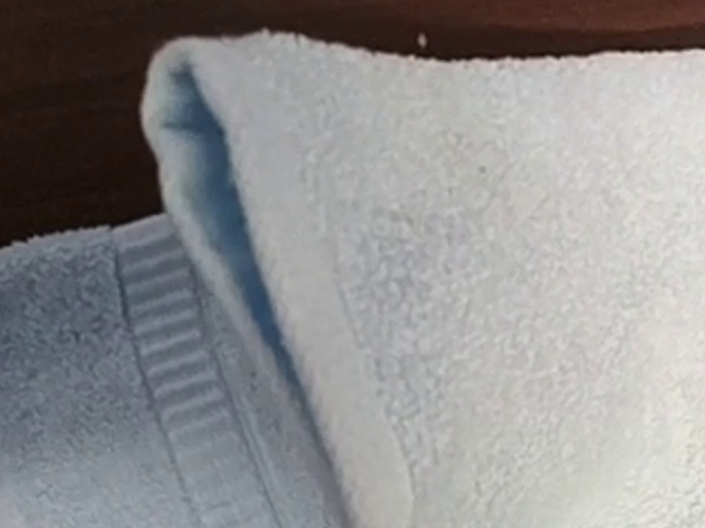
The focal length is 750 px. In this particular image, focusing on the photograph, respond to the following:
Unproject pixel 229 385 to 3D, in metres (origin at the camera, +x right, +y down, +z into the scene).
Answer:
(-0.034, 0.034, 0.206)

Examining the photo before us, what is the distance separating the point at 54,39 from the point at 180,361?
0.11 metres

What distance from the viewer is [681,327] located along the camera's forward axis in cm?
24.7

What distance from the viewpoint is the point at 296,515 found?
201 mm

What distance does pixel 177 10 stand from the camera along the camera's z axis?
0.23m

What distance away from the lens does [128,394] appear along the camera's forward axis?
0.661 feet

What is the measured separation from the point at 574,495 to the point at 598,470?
0.040ft

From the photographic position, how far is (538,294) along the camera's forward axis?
22.5cm

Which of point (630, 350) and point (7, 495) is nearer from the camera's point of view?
point (7, 495)

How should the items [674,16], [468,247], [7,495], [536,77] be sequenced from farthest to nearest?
[674,16] > [536,77] > [468,247] > [7,495]

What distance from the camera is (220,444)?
203mm

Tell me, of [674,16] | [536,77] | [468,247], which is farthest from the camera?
[674,16]

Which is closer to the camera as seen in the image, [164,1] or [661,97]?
[164,1]

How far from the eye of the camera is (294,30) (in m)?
0.24

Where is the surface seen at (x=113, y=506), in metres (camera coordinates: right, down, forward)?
(-0.065, 0.067, 0.193)

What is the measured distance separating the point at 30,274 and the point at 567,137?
6.91 inches

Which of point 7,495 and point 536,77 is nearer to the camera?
point 7,495

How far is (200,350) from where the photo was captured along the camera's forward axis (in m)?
0.21

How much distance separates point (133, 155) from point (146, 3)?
0.179 ft

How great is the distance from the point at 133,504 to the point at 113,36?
0.14m

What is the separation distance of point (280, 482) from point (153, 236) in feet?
0.26

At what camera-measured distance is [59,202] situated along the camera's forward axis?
0.21 metres

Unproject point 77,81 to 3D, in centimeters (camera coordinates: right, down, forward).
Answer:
(-8.7, -5.6, 22.1)
